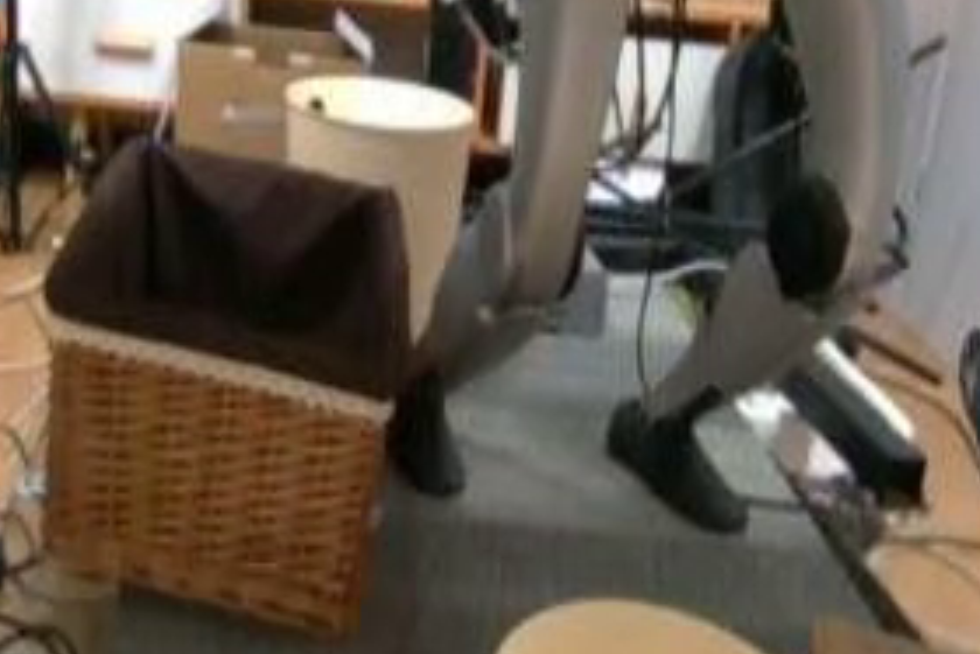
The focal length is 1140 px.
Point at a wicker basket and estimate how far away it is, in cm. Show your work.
Pixel: (215, 480)
Opposite edges: (49, 439), (371, 522)
Span in the image = √((371 − 49)² + (522 − 439)²) = 333 px
Actual span ≈ 29.5 cm
Distance from the camera = focal length × actual span / span in the image = 1140 × 29.5 / 333 = 101.0 cm
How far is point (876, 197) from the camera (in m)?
1.08
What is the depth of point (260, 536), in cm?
103.6
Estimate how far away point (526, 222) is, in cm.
108.1
